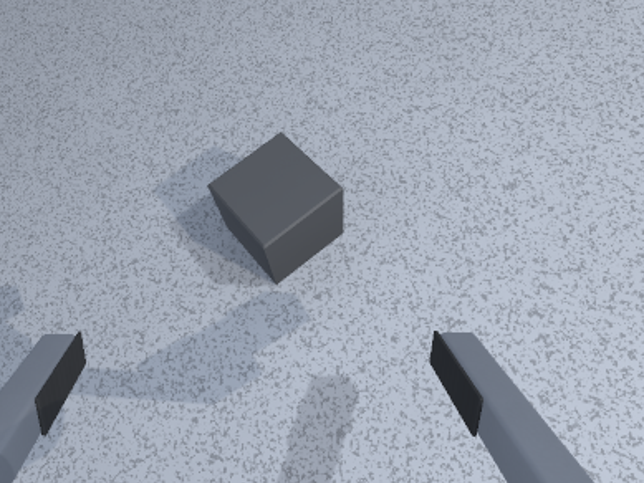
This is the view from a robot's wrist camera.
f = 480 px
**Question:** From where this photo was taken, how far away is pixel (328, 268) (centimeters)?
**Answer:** About 22.1 centimeters.

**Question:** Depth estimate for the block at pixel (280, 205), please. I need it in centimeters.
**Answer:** About 19.0 centimeters.

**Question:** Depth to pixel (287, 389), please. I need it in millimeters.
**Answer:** About 198 millimeters.

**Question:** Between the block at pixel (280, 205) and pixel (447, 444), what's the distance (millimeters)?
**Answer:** About 110 millimeters.

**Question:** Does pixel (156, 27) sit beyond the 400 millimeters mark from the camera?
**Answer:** No.

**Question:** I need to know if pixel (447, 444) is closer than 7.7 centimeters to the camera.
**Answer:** No.

